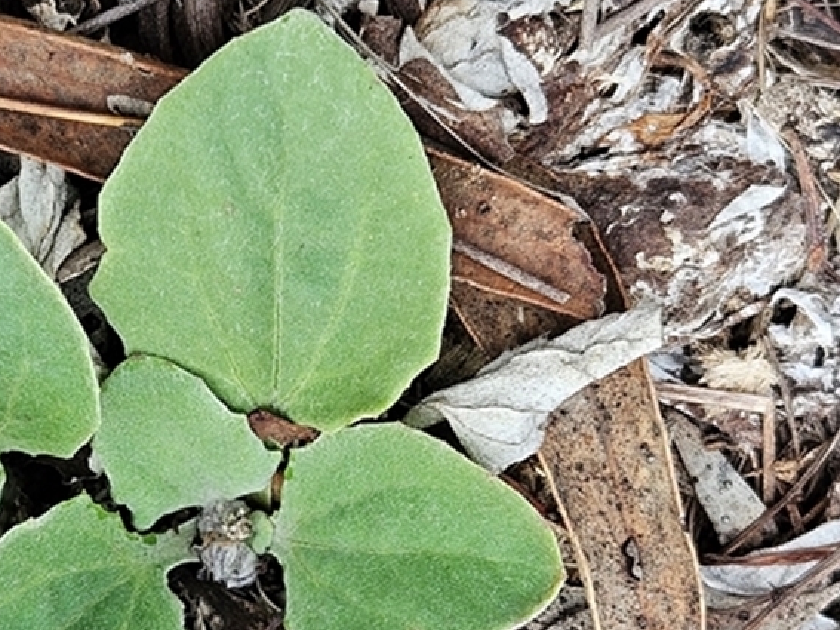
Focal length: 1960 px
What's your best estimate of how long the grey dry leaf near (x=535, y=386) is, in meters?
Approx. 0.043m.

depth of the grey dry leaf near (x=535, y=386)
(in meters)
Approx. 0.302m.

